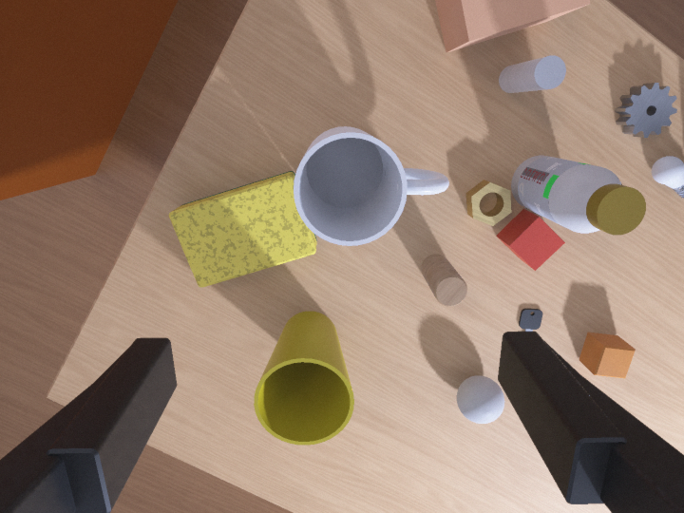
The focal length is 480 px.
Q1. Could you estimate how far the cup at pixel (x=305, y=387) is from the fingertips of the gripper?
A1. roughly 30.6 centimetres

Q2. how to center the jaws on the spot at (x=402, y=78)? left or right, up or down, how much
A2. 5.4 centimetres right; 6.9 centimetres up

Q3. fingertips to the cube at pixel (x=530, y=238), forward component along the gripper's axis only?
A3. roughly 26.5 centimetres

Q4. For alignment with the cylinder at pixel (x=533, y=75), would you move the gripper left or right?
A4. right

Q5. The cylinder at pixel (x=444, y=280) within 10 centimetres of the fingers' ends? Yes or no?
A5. no

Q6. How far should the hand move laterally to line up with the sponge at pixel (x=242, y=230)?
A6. 7.3 centimetres left

